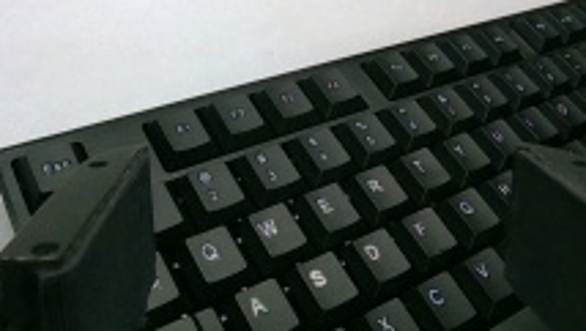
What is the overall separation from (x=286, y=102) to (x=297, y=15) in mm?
83

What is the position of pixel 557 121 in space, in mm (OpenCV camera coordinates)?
(99, -17, 224)

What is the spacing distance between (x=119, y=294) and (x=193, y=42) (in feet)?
0.55

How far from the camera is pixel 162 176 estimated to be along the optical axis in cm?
17.0

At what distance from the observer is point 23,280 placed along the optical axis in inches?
2.60

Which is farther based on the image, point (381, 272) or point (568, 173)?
point (381, 272)

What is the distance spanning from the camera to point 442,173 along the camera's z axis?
0.19 m

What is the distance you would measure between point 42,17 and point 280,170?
0.391ft

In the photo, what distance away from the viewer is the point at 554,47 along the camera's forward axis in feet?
0.85

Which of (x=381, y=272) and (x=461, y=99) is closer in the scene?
(x=381, y=272)

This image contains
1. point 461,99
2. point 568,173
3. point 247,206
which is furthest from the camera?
point 461,99

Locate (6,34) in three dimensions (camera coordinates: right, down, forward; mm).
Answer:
(-105, -48, 214)

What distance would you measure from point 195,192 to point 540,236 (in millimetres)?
98

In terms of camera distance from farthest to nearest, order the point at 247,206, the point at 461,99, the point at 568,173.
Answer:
the point at 461,99 > the point at 247,206 > the point at 568,173

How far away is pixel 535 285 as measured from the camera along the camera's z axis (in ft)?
0.31

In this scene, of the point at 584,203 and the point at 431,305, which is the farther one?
the point at 431,305

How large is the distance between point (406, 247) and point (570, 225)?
0.304 feet

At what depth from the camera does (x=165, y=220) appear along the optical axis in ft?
0.52

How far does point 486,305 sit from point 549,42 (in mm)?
138

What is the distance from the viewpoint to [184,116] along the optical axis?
180mm

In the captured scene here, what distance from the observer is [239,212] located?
168mm

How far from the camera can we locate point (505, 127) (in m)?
0.21

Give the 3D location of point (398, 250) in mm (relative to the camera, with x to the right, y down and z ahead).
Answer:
(30, 24, 171)
